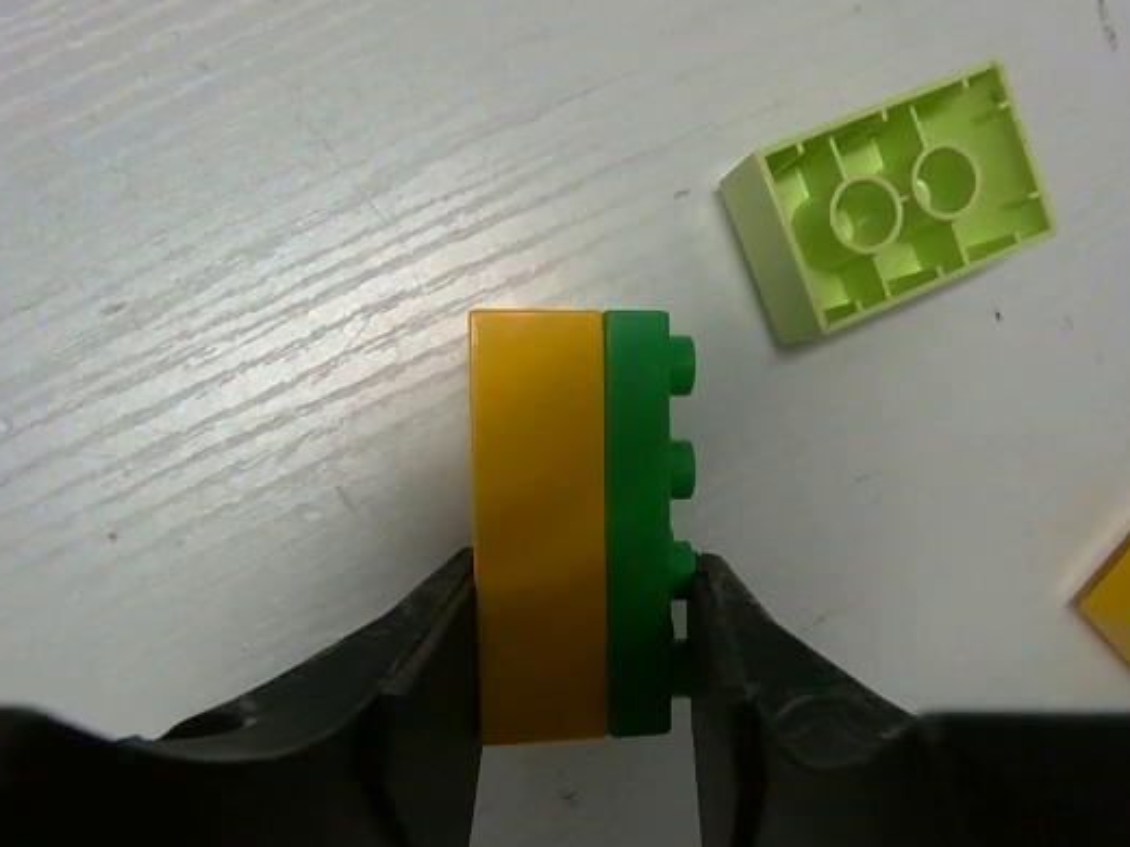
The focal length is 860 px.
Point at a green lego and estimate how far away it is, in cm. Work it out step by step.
Pixel: (896, 198)
Edge pixels: (748, 259), (1028, 152)
Size in the image = √((1028 − 748)² + (259 − 152)²) = 300 px
True size ≈ 5.0 cm
Depth = focal length × true size / size in the image = 860 × 5.0 / 300 = 14.3 cm
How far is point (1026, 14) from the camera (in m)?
0.17
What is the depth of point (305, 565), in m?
0.15
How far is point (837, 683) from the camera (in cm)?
8.8
